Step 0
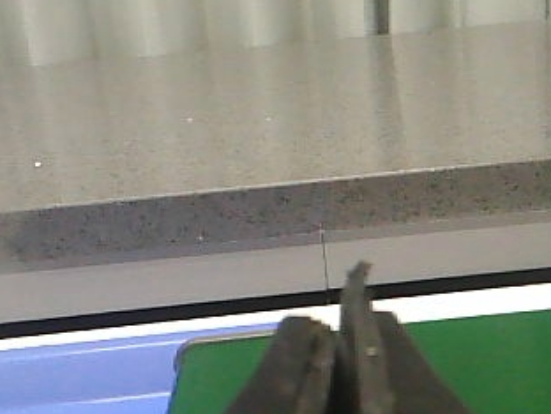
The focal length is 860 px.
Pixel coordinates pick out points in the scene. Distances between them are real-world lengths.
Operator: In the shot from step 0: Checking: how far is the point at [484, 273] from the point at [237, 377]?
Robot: 27.0 centimeters
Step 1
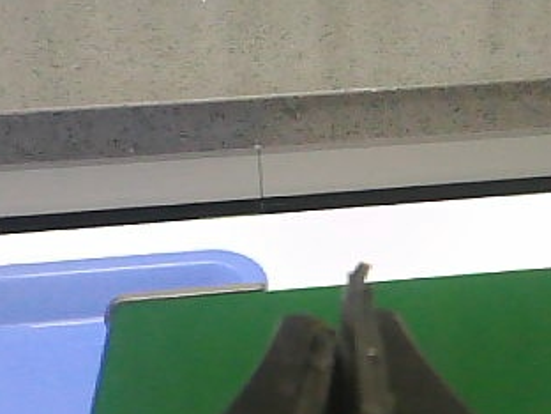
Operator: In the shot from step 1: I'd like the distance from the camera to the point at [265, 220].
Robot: 61.8 centimeters
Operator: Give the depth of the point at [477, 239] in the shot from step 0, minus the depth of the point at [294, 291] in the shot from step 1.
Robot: 16.7 centimeters
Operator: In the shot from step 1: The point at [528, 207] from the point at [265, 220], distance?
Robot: 18.8 centimeters
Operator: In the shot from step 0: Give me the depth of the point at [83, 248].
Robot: 61.9 centimeters
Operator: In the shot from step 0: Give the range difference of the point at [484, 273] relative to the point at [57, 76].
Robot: -49.4 centimeters
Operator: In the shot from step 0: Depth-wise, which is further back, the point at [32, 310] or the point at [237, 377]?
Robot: the point at [32, 310]
